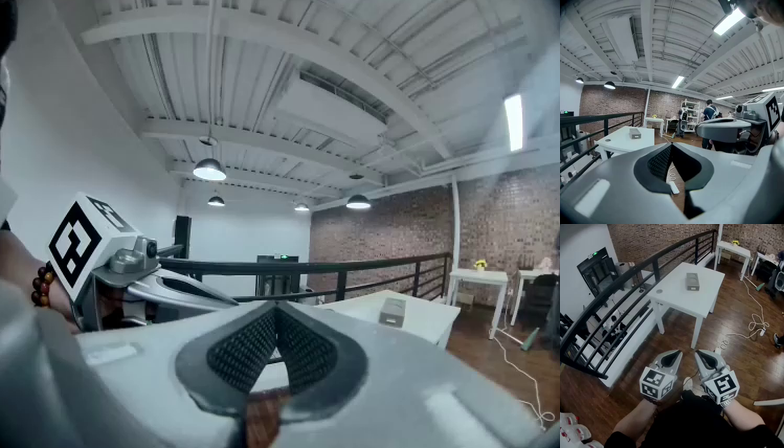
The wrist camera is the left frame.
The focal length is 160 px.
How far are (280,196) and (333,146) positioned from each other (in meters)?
3.441

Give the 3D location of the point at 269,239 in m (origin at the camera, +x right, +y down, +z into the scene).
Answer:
(-0.393, 0.574, 5.922)

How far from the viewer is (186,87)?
1.454 metres

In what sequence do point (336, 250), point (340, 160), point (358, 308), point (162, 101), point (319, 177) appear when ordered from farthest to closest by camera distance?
1. point (336, 250)
2. point (319, 177)
3. point (340, 160)
4. point (162, 101)
5. point (358, 308)

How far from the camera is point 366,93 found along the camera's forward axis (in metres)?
1.447

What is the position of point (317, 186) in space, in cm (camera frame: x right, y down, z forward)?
(117.7, -122.3, 492.1)

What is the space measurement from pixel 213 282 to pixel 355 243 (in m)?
4.783

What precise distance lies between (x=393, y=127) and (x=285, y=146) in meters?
1.830

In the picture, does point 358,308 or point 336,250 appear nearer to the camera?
point 358,308

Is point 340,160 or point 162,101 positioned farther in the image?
point 340,160

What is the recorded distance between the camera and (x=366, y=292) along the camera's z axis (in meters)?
3.675

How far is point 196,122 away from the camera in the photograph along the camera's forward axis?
212.8cm

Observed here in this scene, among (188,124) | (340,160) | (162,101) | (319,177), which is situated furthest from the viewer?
(319,177)

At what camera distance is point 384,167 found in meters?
3.262

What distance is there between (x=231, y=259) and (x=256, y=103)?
15.879ft

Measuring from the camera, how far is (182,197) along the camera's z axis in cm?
483.6

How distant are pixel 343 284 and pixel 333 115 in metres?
1.830

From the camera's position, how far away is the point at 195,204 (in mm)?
5070

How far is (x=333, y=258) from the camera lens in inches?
209.78

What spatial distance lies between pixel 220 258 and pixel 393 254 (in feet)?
17.272

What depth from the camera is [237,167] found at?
4080 mm

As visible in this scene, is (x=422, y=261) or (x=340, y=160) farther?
(x=340, y=160)

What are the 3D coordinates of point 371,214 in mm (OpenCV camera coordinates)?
(2538, -266, 4008)
